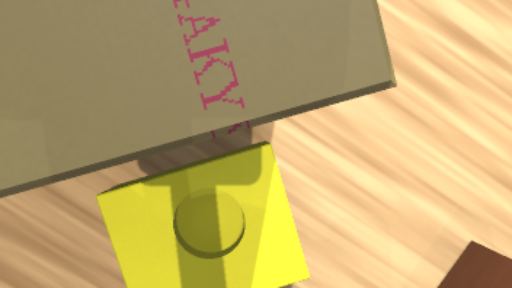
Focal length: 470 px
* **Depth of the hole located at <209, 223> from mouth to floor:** 0.9 cm
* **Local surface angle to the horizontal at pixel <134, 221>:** 0 deg
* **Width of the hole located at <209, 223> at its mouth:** 2.5 cm
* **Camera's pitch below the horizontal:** 87 deg
